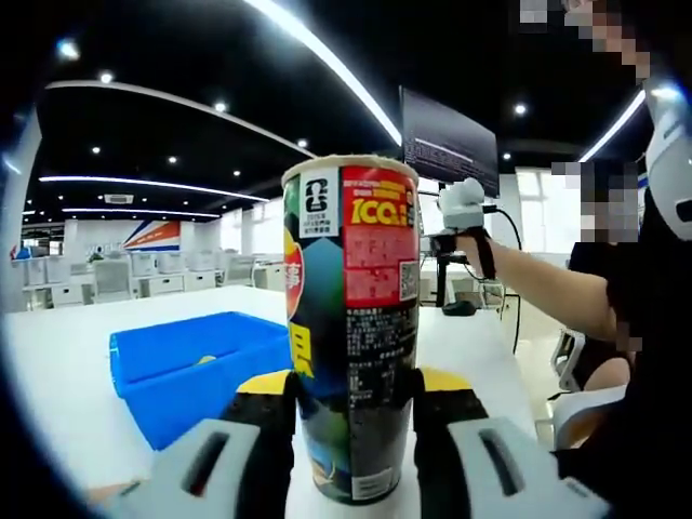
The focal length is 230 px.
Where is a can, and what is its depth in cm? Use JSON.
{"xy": [351, 238], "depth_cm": 7.7}
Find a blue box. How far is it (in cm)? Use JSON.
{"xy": [174, 377], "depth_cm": 12.5}
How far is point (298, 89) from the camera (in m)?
2.101
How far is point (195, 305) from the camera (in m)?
0.640
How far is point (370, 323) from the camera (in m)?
0.079
